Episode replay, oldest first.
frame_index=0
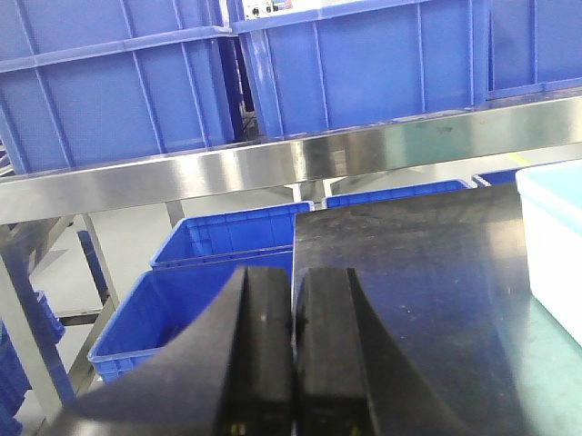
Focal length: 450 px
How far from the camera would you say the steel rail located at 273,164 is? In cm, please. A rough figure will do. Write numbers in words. fifty-nine centimetres
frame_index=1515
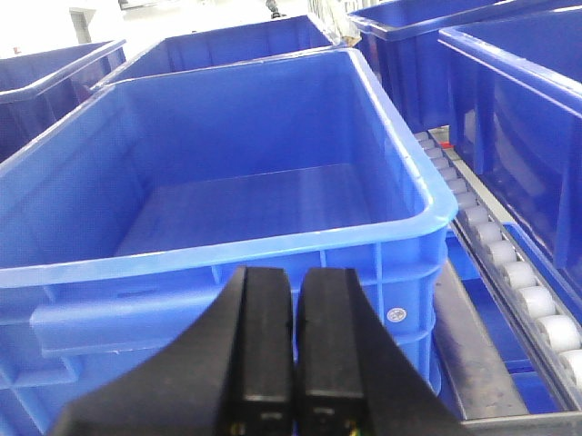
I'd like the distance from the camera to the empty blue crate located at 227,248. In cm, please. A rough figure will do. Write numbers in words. twenty centimetres
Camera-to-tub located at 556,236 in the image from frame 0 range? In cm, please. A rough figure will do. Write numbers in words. thirty-one centimetres
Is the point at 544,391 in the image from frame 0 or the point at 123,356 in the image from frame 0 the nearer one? the point at 544,391 in the image from frame 0
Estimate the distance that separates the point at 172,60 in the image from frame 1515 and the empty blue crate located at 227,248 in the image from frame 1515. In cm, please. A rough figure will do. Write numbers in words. seventy-eight centimetres
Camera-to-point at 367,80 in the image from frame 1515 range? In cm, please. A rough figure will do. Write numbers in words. forty-three centimetres
